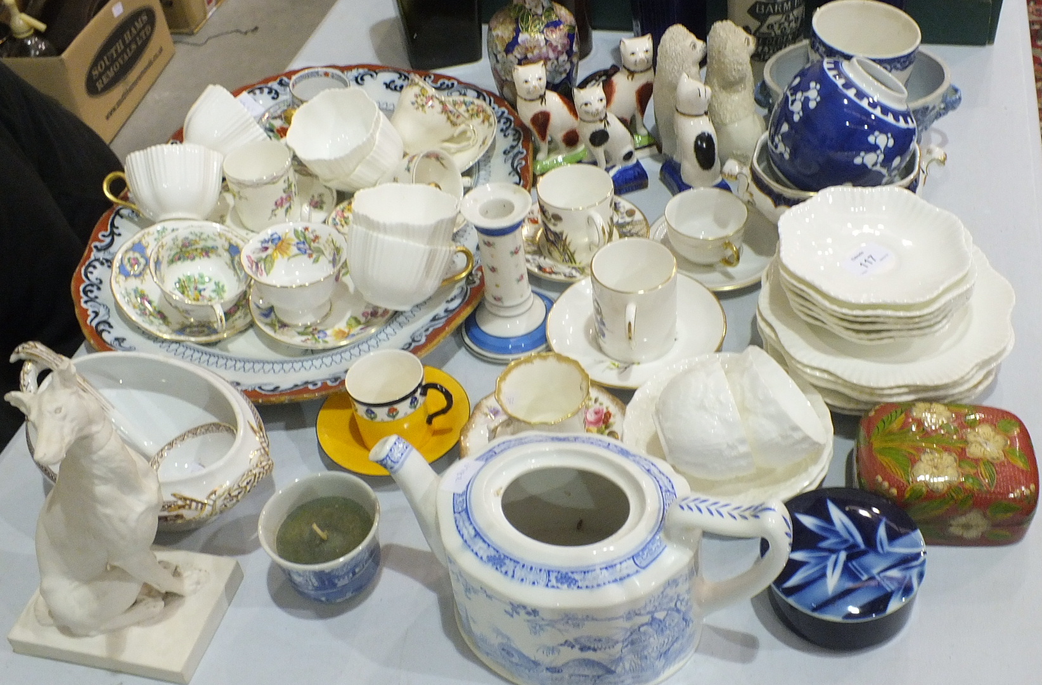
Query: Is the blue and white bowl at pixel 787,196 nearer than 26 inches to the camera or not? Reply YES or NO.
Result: NO
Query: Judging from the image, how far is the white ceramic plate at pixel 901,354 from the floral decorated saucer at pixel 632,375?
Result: 7 inches
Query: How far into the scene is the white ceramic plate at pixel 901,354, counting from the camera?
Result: 34 inches
